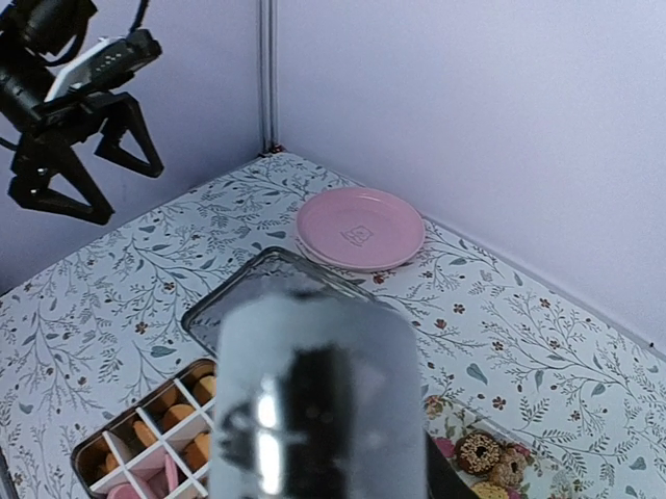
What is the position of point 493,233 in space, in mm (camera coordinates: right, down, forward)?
(263, -23, 544)

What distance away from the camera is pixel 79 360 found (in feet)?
1.14

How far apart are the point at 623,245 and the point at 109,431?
0.66 meters

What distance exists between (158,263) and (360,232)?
312mm

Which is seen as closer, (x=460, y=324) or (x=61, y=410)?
(x=61, y=410)

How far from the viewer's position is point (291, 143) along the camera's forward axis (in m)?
0.77

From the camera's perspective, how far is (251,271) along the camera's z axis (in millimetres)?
479

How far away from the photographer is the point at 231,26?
1.915 ft

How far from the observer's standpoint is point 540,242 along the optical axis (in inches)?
19.30

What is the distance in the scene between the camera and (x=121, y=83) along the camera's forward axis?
223mm

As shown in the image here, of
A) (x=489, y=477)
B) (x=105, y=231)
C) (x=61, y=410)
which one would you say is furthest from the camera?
(x=105, y=231)

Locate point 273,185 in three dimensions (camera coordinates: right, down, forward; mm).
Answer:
(-114, -116, 653)

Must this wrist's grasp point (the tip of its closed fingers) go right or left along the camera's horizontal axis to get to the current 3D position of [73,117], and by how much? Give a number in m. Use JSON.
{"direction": "left", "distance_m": 0.212}

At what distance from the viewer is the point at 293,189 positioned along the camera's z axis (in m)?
0.65

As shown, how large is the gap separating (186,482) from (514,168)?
0.55m

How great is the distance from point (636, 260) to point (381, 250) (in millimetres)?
393

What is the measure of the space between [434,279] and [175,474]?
402 mm

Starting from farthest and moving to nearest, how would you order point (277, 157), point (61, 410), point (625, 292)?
point (277, 157), point (625, 292), point (61, 410)

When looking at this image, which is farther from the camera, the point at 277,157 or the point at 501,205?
the point at 277,157

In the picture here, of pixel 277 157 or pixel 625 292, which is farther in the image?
pixel 277 157

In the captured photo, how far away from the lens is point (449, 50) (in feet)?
1.46

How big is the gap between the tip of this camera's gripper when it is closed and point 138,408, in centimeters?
27.2

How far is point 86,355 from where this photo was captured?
0.35 metres

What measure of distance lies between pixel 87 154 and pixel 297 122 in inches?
16.90

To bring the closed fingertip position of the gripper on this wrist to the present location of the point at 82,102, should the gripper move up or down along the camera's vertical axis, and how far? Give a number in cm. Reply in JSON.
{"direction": "up", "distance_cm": 16.9}

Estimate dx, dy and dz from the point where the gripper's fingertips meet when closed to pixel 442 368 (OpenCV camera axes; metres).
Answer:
(0.124, 0.087, 0.286)

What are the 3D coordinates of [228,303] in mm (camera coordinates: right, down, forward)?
(-134, 71, 435)
